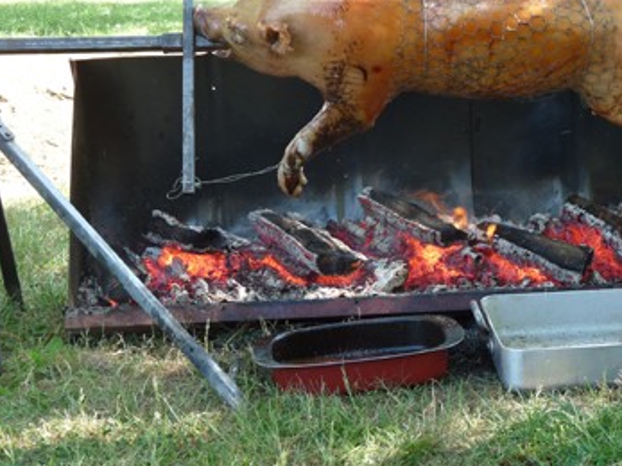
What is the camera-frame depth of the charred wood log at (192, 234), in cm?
445.3
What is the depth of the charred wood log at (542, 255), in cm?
433.2
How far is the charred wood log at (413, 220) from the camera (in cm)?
452.3
